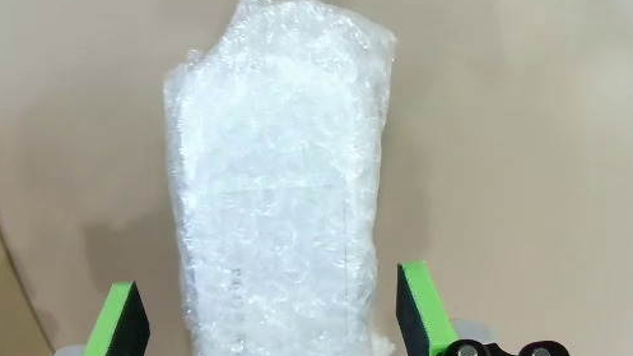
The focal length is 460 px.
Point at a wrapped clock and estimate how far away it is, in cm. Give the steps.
Pixel: (279, 172)
Edge pixels: (175, 213), (373, 223)
Apparent size = √((373 - 175)² + (223 - 213)²) = 198 px
Physical size ≈ 5.5 cm
Depth = focal length × physical size / apparent size = 460 × 5.5 / 198 = 12.8 cm
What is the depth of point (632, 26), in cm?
18.8
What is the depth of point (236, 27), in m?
0.118
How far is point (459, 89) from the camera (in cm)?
19.4
